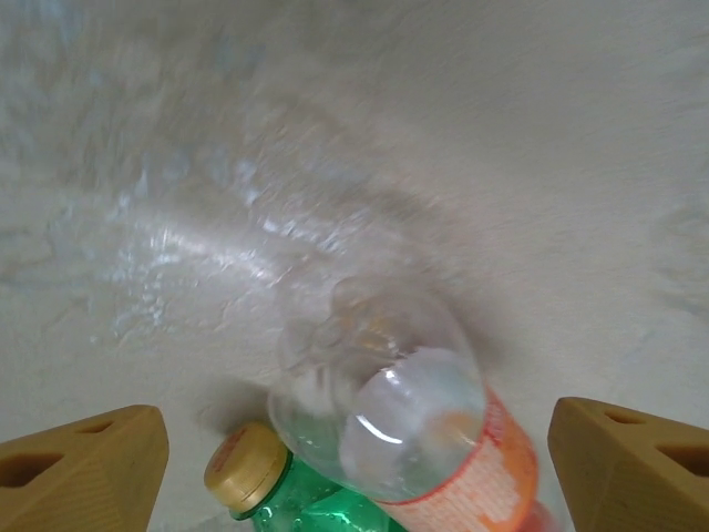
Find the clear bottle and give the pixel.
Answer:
(410,432)

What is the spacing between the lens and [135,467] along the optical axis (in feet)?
0.273

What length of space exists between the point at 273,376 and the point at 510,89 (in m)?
0.135

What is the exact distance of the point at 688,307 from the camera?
0.187 meters

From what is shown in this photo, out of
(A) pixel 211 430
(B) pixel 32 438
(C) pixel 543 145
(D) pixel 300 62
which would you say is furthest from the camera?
(A) pixel 211 430

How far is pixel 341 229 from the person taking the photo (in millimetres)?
150

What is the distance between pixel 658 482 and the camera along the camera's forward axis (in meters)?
0.061

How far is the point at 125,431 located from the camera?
8.0 cm

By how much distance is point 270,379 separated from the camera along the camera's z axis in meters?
0.174

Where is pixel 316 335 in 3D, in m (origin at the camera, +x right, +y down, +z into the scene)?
(-0.013, 0.027, 0.164)

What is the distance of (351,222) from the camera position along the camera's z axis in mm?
149

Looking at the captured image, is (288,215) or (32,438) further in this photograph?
(288,215)

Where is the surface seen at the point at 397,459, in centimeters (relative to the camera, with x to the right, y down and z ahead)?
(1.5, 6.1, 13.5)

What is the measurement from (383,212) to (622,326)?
122 mm

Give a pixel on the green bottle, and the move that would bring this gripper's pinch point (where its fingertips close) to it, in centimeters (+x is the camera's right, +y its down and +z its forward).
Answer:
(278,498), offset (-2.8, 5.4, 6.7)

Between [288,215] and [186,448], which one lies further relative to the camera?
[186,448]

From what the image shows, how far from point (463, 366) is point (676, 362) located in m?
0.122

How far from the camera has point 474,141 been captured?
0.469 ft
